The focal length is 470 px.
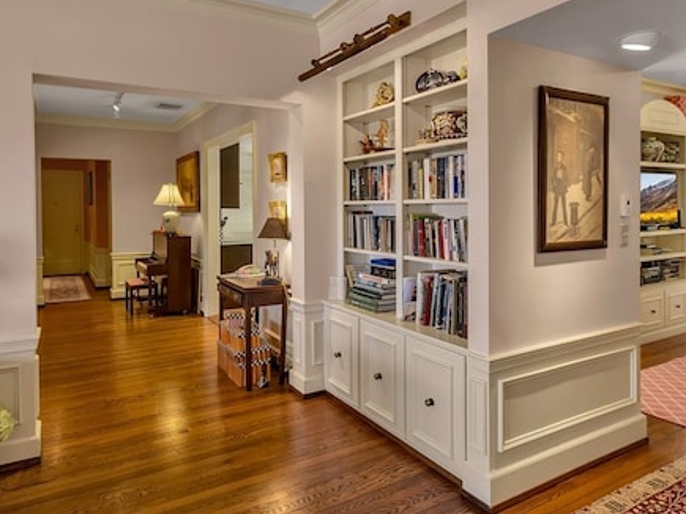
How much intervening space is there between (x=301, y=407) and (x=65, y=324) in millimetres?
3929

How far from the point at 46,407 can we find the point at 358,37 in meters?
3.32

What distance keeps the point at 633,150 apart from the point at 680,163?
3.36 meters

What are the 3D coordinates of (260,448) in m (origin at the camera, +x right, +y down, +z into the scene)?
(-0.50, 1.13, 2.84)

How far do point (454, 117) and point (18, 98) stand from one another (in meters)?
2.40

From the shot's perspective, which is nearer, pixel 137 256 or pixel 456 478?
pixel 456 478

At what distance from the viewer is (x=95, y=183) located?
27.8ft

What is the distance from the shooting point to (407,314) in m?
3.03

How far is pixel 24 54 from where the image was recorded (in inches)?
93.6

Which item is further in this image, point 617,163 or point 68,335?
point 68,335

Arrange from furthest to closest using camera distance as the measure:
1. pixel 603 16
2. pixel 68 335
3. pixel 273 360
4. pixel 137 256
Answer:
1. pixel 137 256
2. pixel 68 335
3. pixel 273 360
4. pixel 603 16

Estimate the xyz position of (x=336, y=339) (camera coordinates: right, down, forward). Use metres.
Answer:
(-0.06, 0.60, 3.51)

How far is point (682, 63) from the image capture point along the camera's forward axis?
447 centimetres

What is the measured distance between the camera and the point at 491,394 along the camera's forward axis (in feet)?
7.74

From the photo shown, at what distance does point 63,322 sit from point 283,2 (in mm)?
4896

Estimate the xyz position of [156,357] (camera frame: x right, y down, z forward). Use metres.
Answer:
(-1.81, 0.96, 4.48)

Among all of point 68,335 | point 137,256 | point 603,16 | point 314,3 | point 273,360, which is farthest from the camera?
point 137,256

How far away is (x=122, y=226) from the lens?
7.16 meters

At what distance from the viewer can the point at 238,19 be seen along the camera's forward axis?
3038 mm

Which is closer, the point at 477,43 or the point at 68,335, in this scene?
the point at 477,43

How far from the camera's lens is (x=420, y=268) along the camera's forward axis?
10.6 feet

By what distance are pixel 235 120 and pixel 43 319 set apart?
3.70 metres

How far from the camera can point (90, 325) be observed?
18.6 ft
